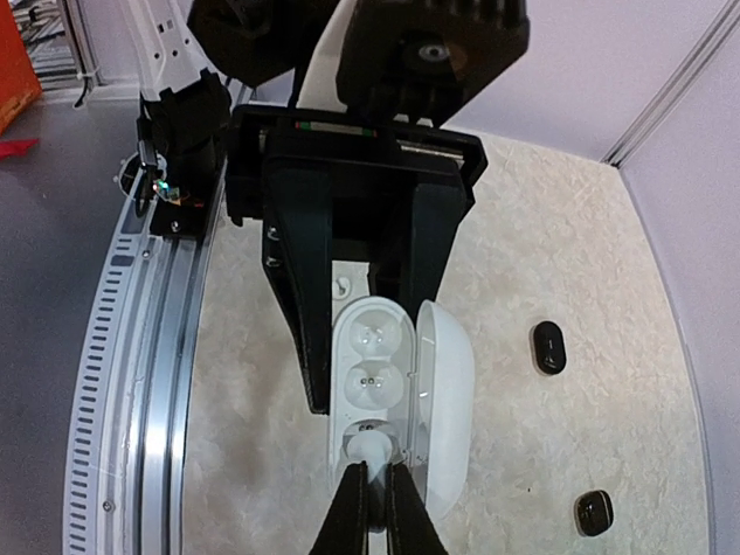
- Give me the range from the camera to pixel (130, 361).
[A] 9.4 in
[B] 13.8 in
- B
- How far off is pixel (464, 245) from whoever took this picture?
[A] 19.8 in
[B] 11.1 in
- A
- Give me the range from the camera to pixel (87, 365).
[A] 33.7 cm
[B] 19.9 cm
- A
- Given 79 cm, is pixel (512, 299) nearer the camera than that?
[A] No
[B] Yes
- B
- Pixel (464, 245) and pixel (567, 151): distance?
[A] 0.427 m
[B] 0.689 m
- A
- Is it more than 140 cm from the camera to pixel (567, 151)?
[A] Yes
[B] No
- B
